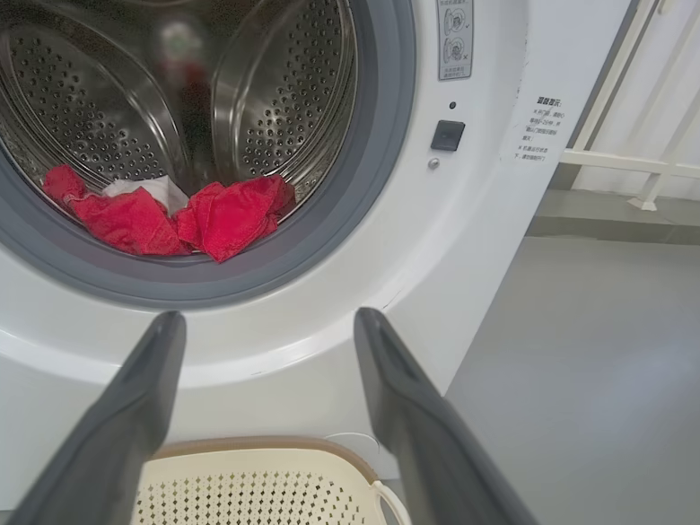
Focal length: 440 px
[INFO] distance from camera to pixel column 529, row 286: 1219 mm
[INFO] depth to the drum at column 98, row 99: 564 mm
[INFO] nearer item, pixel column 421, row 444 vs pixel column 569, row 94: pixel column 421, row 444
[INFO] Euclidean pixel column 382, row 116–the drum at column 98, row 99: 453 mm
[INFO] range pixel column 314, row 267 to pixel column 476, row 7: 223 mm
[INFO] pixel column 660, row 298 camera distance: 1288 mm
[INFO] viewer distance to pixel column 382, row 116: 333 mm
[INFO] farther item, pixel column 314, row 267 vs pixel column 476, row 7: pixel column 314, row 267
